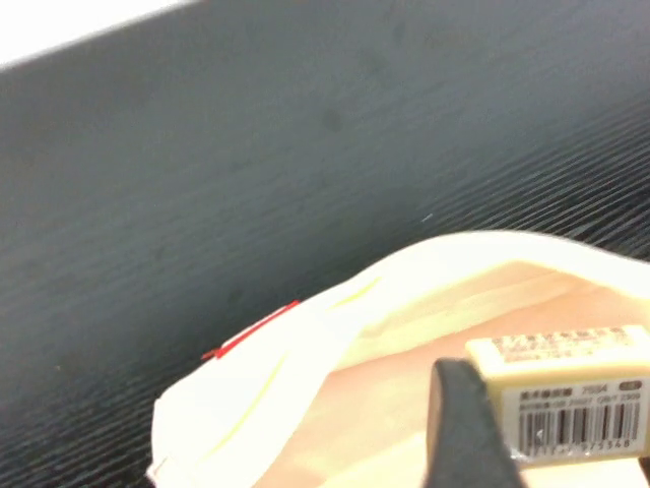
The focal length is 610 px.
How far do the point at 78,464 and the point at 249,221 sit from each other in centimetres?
12.3

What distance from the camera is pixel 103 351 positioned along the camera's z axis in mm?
259

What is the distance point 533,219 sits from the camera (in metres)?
0.302

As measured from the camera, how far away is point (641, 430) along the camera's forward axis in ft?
0.356

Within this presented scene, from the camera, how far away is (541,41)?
33.3cm

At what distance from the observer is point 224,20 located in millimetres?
315

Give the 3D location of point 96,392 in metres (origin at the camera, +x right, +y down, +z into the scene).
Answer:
(-0.092, 0.058, 0.253)

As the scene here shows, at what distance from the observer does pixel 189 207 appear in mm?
282

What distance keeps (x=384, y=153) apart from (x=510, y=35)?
0.102 metres

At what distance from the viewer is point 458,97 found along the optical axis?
317mm

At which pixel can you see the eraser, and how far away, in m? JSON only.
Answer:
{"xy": [564, 390], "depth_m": 0.105}

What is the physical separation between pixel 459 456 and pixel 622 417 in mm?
45

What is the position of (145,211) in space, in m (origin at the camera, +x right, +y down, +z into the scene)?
(-0.079, -0.018, 0.279)

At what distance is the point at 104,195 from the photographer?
27.8 cm

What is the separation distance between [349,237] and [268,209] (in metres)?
0.040
